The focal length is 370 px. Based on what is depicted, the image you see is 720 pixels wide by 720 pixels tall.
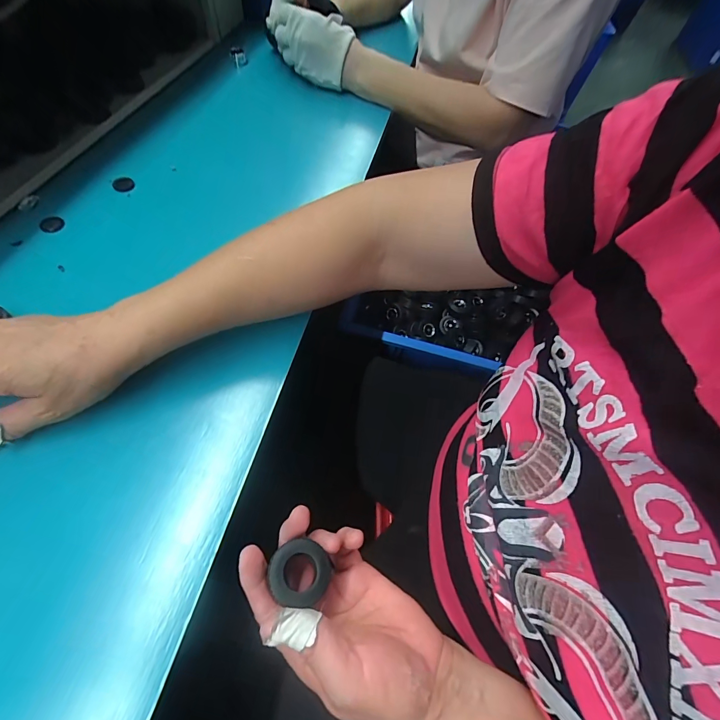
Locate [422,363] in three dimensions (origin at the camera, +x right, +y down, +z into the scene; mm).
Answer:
(91, 5, 549)

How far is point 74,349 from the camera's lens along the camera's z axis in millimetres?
245

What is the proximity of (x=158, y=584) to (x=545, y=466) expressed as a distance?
0.828 feet

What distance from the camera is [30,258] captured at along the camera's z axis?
371 millimetres

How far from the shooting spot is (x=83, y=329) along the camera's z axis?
254 millimetres

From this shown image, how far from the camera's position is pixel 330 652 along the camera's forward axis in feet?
0.665

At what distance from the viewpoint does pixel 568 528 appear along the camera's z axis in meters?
0.218

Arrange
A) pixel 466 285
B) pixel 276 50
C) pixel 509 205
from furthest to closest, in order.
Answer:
pixel 276 50, pixel 466 285, pixel 509 205

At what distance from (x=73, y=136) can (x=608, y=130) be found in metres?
0.586

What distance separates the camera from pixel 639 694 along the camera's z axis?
6.77 inches

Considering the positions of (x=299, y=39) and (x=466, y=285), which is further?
(x=299, y=39)

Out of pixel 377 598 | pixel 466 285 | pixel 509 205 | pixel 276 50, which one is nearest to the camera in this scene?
pixel 509 205

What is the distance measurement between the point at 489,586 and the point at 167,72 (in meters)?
0.786

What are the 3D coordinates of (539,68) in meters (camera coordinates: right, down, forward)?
(0.224, -0.363, 0.467)

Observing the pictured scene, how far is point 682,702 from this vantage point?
0.518ft

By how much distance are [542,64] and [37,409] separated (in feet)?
2.065

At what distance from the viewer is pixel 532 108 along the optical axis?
0.514 metres

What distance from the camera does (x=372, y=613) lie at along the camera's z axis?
0.247 m

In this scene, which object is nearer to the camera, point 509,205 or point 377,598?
point 509,205

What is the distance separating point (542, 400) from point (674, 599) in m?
0.114

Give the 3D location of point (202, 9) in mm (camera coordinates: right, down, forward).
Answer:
(-277, -615, 658)

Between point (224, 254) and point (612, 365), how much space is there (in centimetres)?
25.6

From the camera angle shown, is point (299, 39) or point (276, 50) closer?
point (299, 39)
